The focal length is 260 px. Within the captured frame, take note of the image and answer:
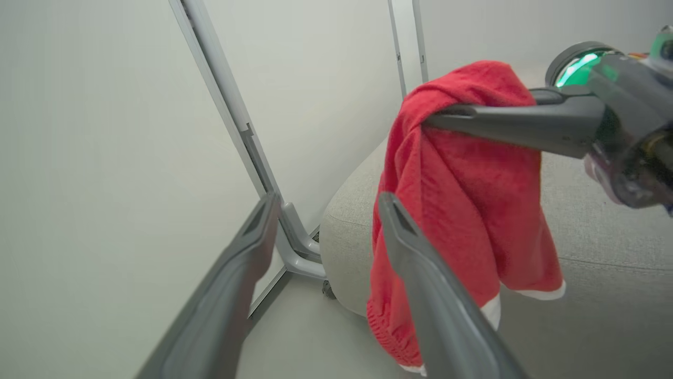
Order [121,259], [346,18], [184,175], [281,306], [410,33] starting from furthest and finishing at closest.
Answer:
[410,33] → [346,18] → [281,306] → [184,175] → [121,259]

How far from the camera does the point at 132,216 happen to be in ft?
1.505

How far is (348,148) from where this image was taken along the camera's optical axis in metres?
1.070

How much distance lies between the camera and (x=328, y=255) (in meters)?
0.509

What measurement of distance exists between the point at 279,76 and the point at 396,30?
988 mm

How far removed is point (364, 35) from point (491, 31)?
0.611 metres

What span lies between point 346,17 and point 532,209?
110.2cm

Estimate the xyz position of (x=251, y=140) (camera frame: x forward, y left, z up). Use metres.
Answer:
(0.671, 0.223, 0.104)

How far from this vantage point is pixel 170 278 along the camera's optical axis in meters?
0.517

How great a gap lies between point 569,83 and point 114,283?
0.656 m

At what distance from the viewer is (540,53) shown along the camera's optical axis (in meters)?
1.112

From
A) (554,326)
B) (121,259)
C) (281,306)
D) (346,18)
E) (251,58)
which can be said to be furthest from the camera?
(346,18)

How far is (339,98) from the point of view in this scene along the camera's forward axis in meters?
0.994

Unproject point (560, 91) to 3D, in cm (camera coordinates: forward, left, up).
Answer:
(13.0, -11.7, 4.6)

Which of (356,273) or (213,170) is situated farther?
(213,170)

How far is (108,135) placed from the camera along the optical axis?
0.426 m

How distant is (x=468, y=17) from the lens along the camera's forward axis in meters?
1.215

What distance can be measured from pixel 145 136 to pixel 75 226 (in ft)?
0.613

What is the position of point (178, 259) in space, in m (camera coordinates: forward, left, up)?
(0.529, 0.330, -0.166)

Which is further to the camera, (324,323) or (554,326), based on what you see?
(324,323)

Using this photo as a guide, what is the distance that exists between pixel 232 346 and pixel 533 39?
5.039 ft

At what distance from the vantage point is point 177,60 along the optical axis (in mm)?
512

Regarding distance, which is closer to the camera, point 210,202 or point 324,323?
point 210,202
